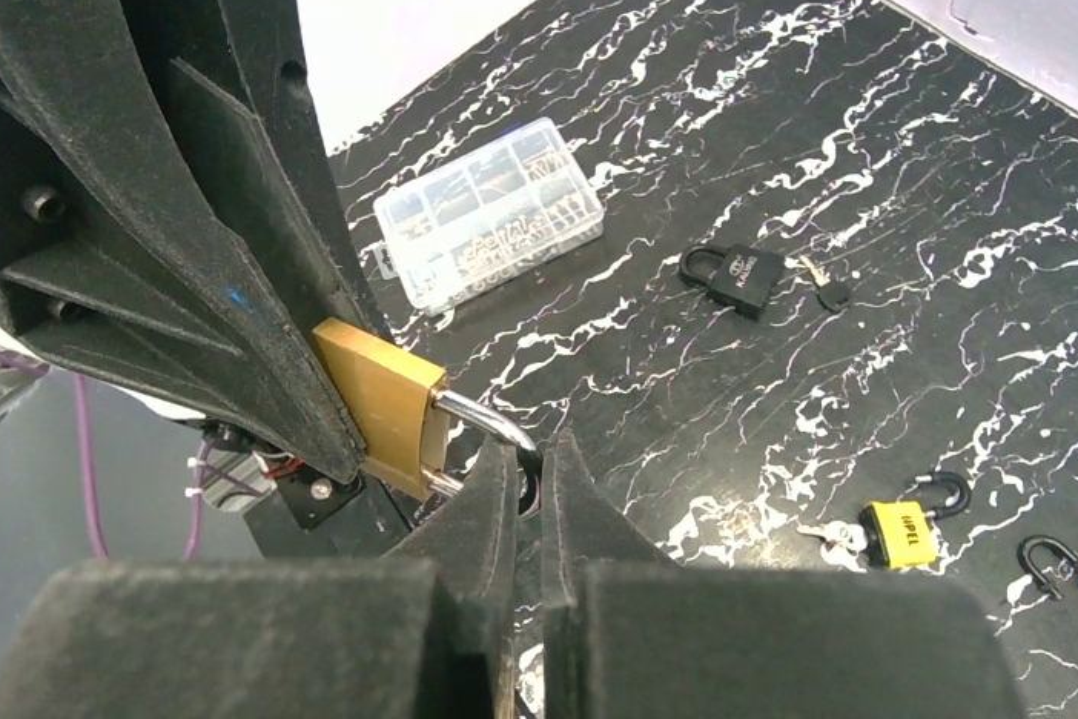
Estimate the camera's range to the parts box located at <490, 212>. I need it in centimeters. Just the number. 64.9
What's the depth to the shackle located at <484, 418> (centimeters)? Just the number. 14.1
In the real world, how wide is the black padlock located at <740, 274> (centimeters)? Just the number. 5.8
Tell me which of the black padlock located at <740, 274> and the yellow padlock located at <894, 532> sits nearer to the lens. yellow padlock
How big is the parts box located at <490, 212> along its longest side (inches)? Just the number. 7.9
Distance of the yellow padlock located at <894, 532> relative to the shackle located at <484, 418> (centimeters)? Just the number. 44.6
